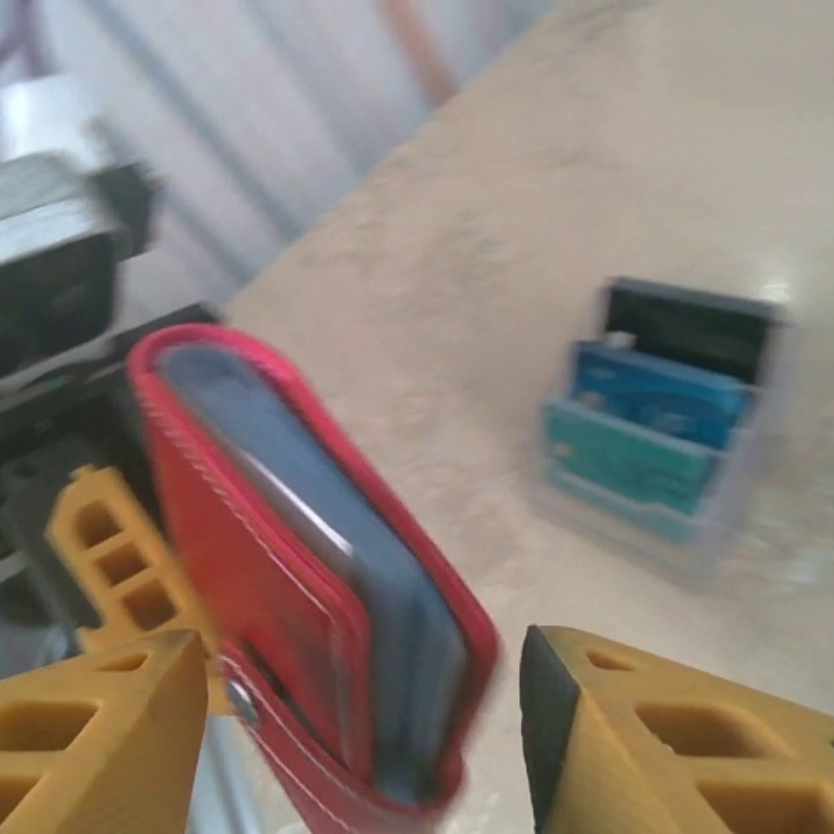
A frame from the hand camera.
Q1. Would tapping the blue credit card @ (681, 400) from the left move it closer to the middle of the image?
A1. no

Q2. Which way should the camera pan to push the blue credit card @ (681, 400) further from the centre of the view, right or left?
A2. left

